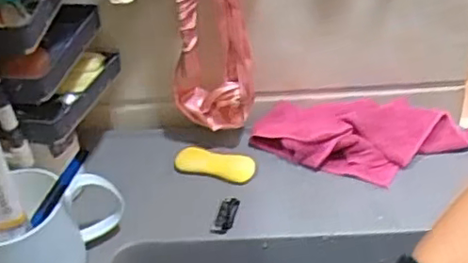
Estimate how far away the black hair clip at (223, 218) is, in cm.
57.8
